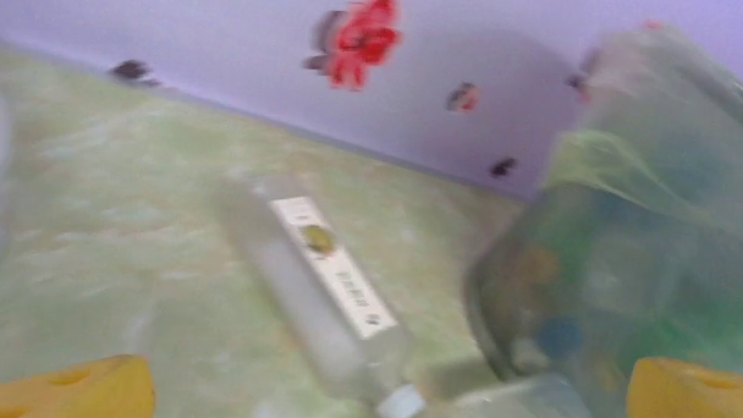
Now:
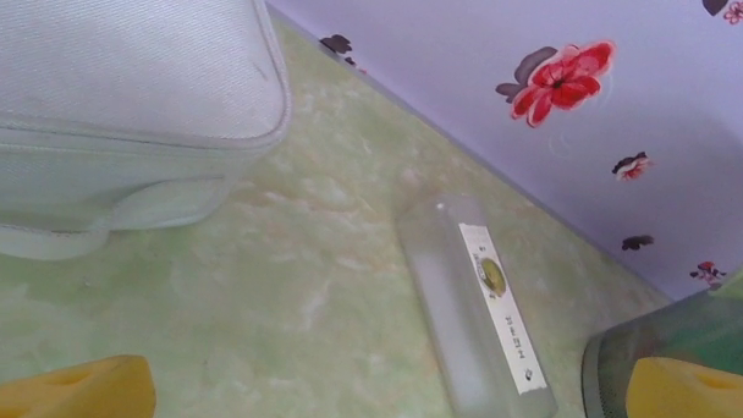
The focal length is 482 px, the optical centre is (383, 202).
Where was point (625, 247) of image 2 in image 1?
[491, 174]
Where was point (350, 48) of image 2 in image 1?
[150, 69]
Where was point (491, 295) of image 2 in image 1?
[320, 257]
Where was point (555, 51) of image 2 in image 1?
[342, 13]
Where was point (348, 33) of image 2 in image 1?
[142, 55]
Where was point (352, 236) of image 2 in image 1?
[174, 249]
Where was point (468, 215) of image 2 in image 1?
[287, 191]
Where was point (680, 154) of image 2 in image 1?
[499, 73]
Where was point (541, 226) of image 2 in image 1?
[399, 181]
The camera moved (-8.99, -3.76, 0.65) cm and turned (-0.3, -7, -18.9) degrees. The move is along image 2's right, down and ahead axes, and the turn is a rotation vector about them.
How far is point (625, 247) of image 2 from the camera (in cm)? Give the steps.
Same point in image 1: (491, 174)
Lens distortion: small
Corrected for the turn = (491, 174) rotated by (0.3, 7, 18.9) degrees = (558, 218)
Parallax in x = 558 − 625 = -67 px
Pixels from centre = 558 − 383 = 175 px
Depth = (focal length × move right − pixels from centre × move ahead) / parallax = (482 × (-8.99) − 175 × 0.65) / (-67) = (-4333.18 − 113.75) / (-67) = -4446.93 / (-67) = 66.4 cm
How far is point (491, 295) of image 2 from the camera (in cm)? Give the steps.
Same point in image 1: (320, 257)
Lens distortion: small
Corrected for the turn = (320, 257) rotated by (0.3, 7, 18.9) degrees = (364, 240)
Parallax in x = 364 − 491 = -127 px
Pixels from centre = 364 − 383 = -19 px
Depth = (focal length × move right − pixels from centre × move ahead) / parallax = (482 × (-8.99) − (-19) × 0.65) / (-127) = (-4333.18 − (-12.35)) / (-127) = -4320.83 / (-127) = 34.0 cm
